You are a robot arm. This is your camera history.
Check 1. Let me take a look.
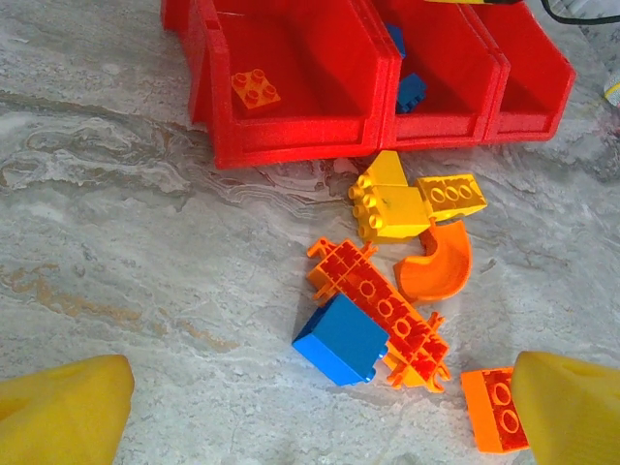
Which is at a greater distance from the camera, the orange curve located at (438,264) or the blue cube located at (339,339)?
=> The orange curve
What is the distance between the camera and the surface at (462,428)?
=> 24.5 cm
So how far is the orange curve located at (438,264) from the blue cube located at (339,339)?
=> 11.4 cm
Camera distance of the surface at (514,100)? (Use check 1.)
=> 40.9 cm
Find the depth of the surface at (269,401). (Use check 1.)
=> 20.7 cm
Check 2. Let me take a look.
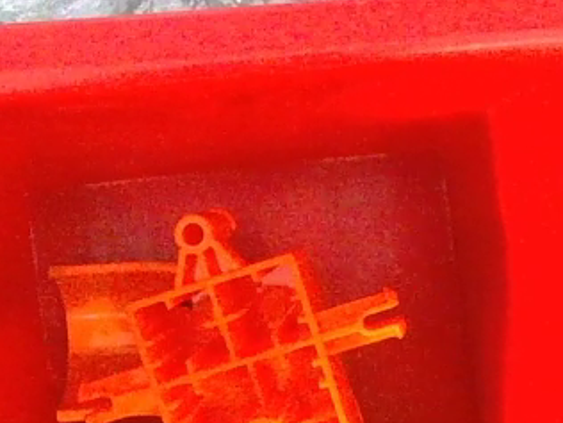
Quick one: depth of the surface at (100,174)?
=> 15.3 cm
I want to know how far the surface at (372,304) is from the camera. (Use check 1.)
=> 23.9 cm
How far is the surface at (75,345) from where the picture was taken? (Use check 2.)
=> 14.6 cm
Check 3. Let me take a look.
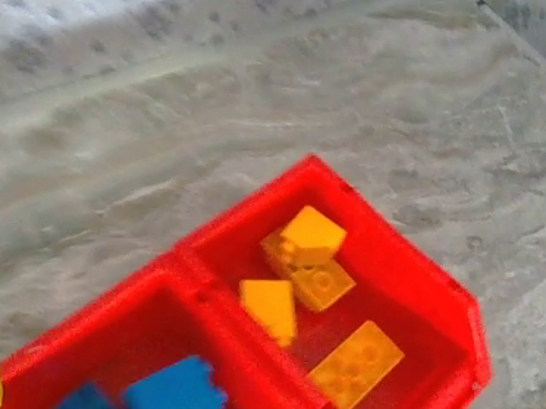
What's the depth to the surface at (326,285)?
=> 39.5 cm
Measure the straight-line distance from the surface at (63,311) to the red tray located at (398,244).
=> 22.1 cm
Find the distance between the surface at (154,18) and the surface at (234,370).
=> 32.5 cm
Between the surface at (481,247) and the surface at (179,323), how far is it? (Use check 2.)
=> 6.4 cm
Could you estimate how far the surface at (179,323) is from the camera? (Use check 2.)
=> 12.7 cm
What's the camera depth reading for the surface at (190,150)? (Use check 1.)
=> 25.5 cm
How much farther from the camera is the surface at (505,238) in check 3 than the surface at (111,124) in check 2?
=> 36.4 cm
